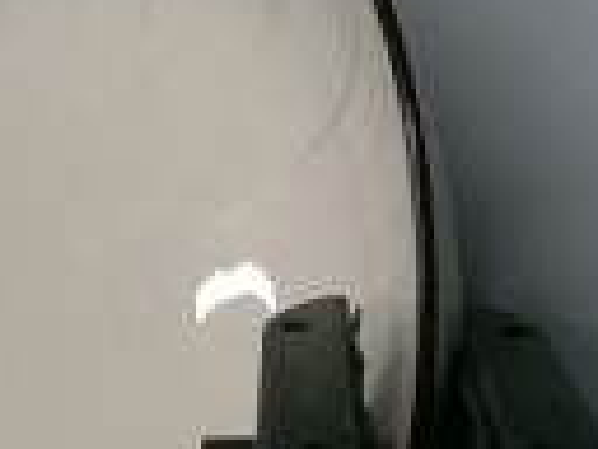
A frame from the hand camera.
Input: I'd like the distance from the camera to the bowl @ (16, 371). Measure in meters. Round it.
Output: About 0.18 meters.
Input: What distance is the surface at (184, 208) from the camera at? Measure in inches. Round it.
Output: About 6 inches.
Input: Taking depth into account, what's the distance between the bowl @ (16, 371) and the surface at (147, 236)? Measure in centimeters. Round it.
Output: About 4 centimeters.
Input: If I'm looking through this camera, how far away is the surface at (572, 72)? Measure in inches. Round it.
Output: About 5 inches.
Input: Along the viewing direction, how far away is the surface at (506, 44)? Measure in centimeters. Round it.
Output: About 14 centimeters.
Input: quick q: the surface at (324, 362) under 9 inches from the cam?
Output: Yes.
